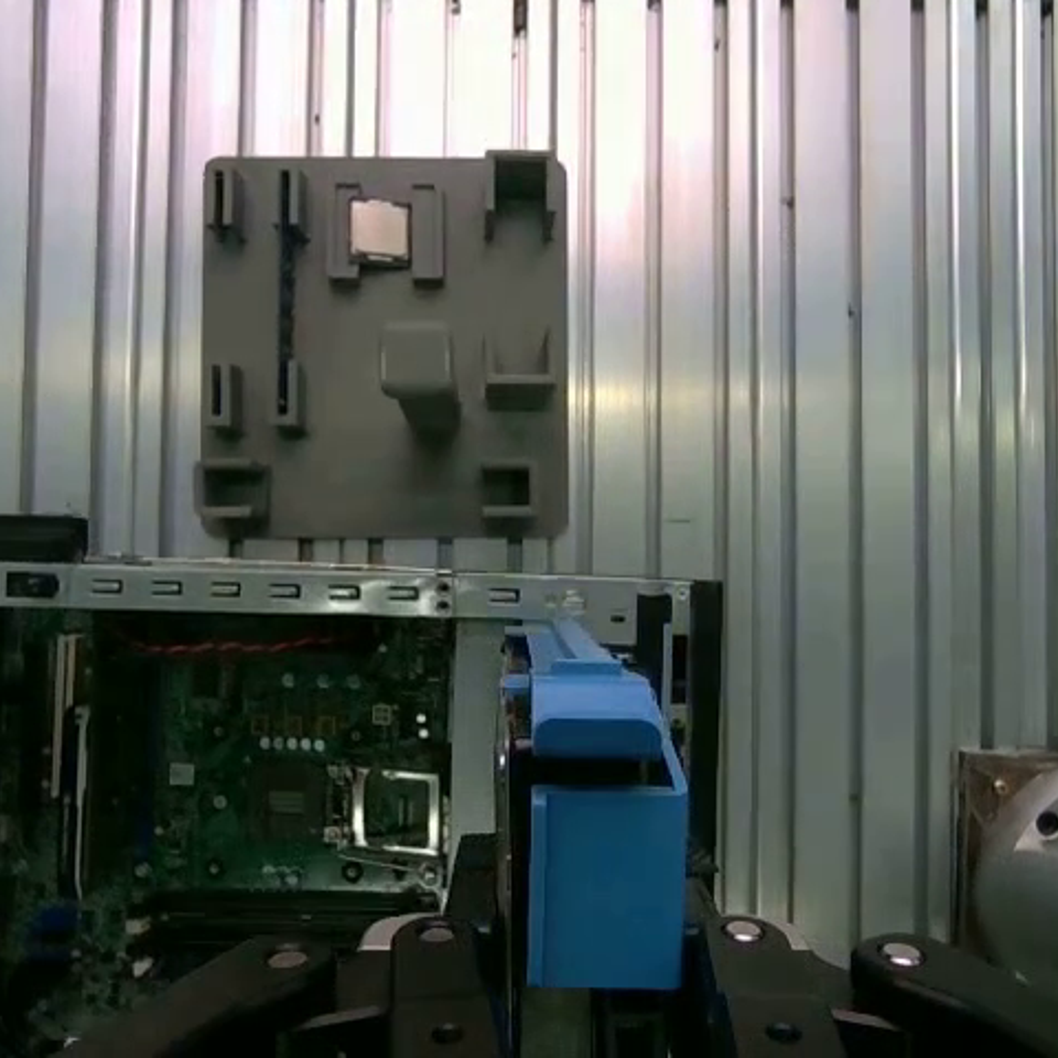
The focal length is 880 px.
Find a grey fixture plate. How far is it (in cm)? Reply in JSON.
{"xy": [386, 384], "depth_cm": 35.9}
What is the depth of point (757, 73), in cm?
52.2
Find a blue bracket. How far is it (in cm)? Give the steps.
Position in the image: (607, 854)
Edges: (533, 811), (687, 798)
Size in the image = √((687 - 533)² + (811 - 798)²) = 155 px
True size ≈ 2.1 cm
Depth = focal length × true size / size in the image = 880 × 2.1 / 155 = 11.9 cm
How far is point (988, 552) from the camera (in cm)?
51.7
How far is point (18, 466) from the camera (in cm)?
49.8
